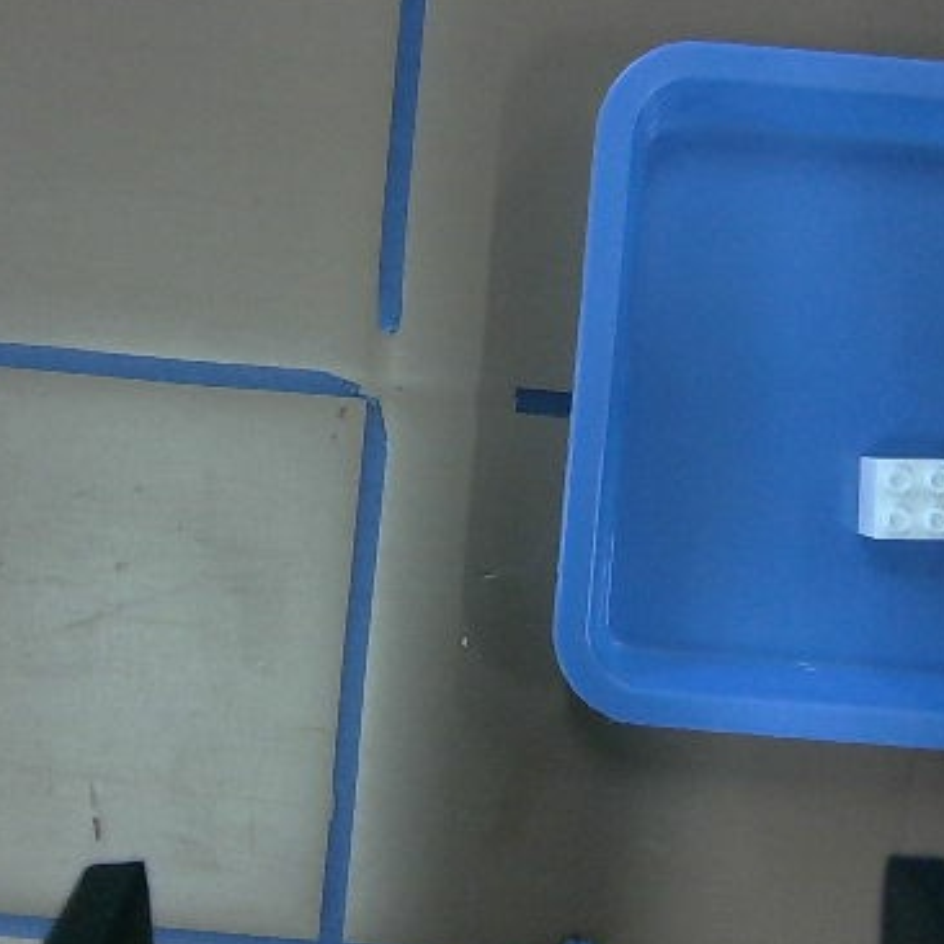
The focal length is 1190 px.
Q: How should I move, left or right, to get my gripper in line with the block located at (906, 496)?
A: Right.
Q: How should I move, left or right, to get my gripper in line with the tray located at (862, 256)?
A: Right.
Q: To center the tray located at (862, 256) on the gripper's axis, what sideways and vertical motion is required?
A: 165 mm right; 99 mm up.
